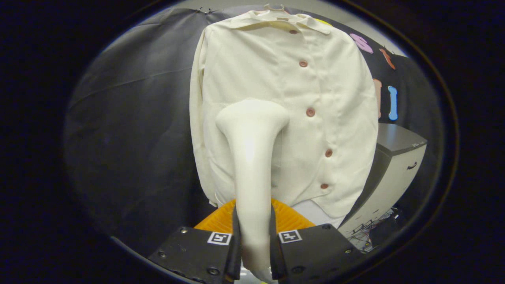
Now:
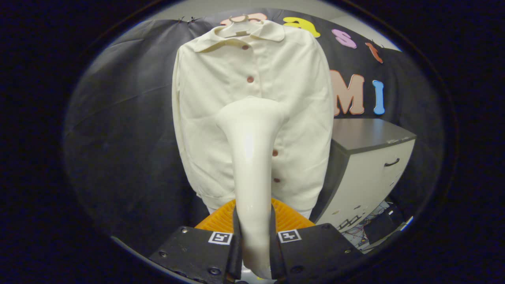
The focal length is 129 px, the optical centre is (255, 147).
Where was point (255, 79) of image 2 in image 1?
[309, 63]
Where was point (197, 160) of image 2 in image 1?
[223, 160]
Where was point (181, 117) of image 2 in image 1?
[204, 101]
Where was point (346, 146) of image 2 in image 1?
[388, 147]
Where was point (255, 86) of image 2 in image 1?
[311, 72]
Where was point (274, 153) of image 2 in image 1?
[329, 152]
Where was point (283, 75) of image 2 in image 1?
[337, 66]
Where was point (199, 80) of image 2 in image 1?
[236, 56]
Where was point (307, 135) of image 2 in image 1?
[360, 134]
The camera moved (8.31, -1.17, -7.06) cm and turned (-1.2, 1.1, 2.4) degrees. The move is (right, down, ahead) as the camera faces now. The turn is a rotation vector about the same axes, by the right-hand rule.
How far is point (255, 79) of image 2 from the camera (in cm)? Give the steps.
Match in image 1: (309, 63)
Lens distortion: too large to triangulate
Depth by eye ≈ 23.2 cm
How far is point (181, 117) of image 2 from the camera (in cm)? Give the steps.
Match in image 1: (204, 101)
Lens distortion: too large to triangulate
Depth by eye ≈ 28.0 cm
